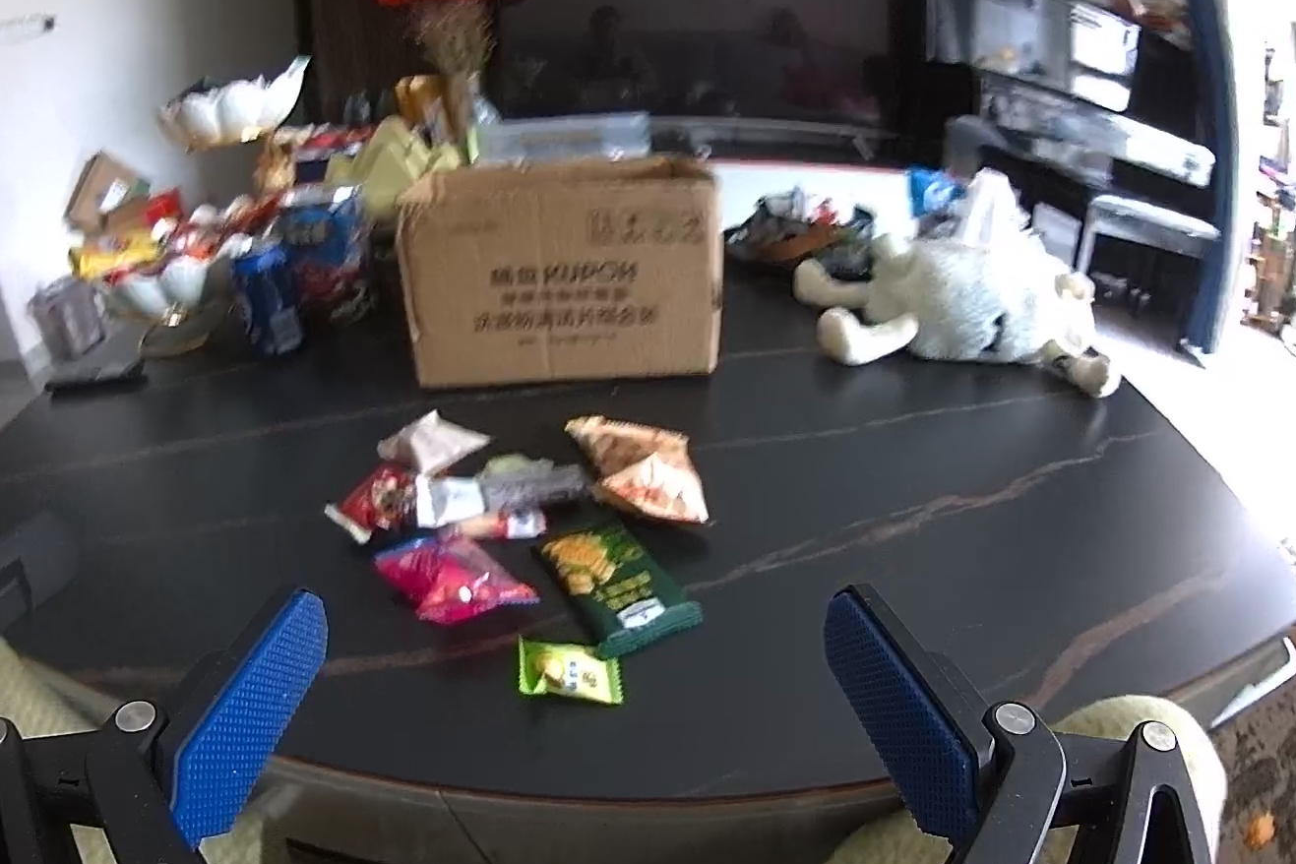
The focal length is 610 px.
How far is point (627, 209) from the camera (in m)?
0.399
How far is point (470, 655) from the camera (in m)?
0.269
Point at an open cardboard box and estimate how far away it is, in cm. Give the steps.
Pixel: (563, 280)
Opposite edges: (402, 280), (723, 262)
Apparent span = √((723 - 402)² + (280 - 262)²) = 322 px
Actual span ≈ 23.4 cm
Distance = focal length · actual span / apparent span = 610 · 23.4 / 322 = 44.3 cm
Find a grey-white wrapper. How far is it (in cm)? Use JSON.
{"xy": [499, 494], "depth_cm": 33.2}
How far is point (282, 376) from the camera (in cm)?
51.6
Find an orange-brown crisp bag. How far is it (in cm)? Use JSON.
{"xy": [647, 467], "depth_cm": 32.5}
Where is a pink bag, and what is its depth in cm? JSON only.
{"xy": [450, 576], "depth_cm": 27.3}
